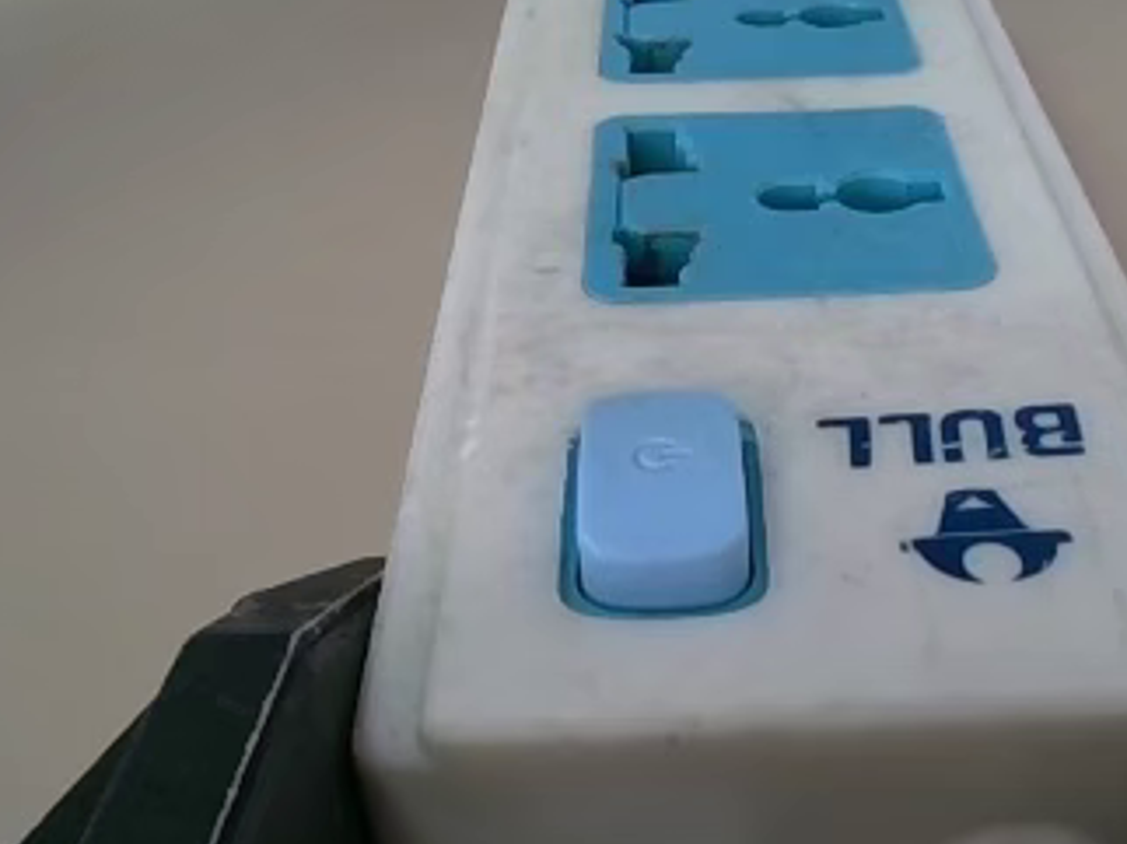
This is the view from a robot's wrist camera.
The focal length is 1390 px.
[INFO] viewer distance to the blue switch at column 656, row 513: 8.3 centimeters
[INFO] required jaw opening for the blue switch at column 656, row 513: 1.2 centimeters
